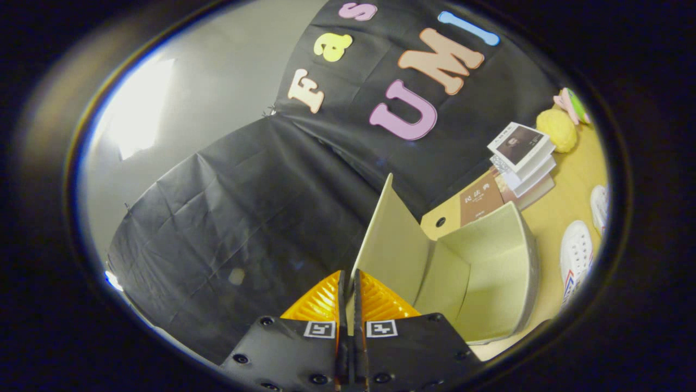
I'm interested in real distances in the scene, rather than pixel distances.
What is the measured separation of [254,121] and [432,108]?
119.8 centimetres

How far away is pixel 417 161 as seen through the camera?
95.4cm

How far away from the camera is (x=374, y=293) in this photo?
10.3 cm

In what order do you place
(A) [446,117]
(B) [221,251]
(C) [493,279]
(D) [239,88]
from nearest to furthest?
(C) [493,279]
(B) [221,251]
(A) [446,117]
(D) [239,88]

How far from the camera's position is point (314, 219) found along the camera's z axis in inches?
33.57

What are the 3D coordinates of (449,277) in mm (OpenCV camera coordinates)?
(210, 188, 317)

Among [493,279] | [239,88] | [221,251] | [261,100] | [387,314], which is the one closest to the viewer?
[387,314]

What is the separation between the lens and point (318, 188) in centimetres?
94.2

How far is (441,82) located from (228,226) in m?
1.274

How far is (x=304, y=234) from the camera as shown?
0.792m

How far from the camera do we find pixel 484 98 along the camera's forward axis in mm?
528

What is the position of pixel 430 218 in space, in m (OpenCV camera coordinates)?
(0.399, 0.094, 0.860)

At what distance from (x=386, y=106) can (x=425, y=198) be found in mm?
671

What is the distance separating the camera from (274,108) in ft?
4.039

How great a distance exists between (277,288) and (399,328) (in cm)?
72.9

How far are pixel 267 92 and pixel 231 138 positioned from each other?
23.95 inches

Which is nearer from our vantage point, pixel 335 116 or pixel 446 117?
pixel 446 117

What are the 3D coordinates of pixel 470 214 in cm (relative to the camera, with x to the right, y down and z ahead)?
(42.2, 4.7, 54.3)

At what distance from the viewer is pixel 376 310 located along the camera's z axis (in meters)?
0.084

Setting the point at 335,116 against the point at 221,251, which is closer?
the point at 221,251

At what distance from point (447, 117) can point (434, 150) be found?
0.228 meters

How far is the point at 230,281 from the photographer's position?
0.541 meters

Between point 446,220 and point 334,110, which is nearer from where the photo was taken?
point 446,220
